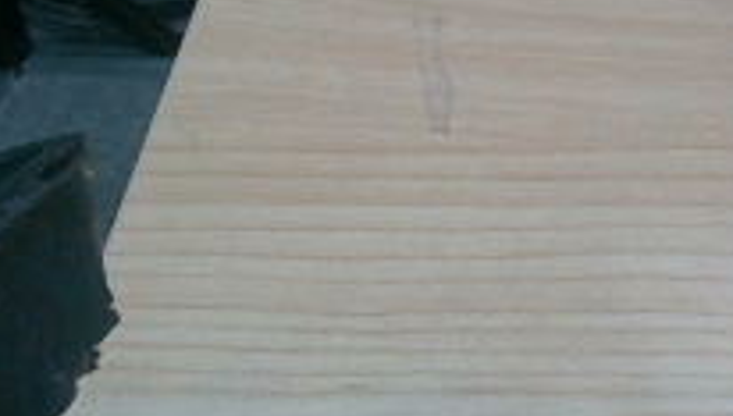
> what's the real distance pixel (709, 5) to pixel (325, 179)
approx 7.0 in
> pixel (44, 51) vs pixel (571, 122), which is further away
Pixel (44, 51) lies farther out.
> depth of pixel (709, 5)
I'd estimate 11.3 in.
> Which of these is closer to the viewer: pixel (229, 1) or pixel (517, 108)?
That's pixel (517, 108).
